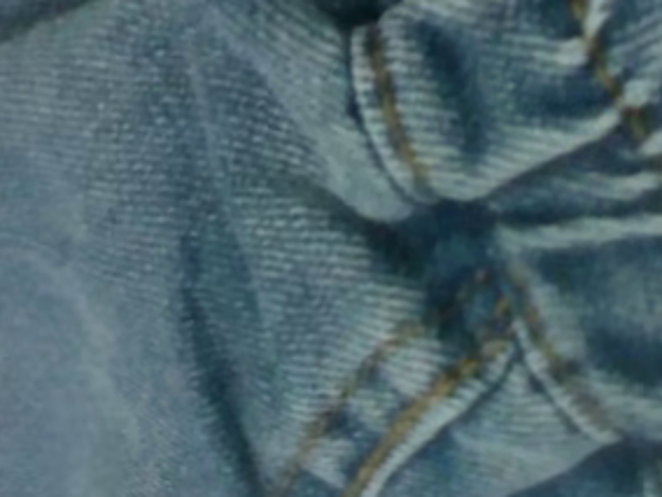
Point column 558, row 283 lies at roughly 134 mm from the camera.
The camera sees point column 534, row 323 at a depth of 136 mm.
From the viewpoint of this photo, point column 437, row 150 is 132 mm away.
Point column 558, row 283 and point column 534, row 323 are 5 mm apart.
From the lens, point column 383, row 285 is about 147 mm away.
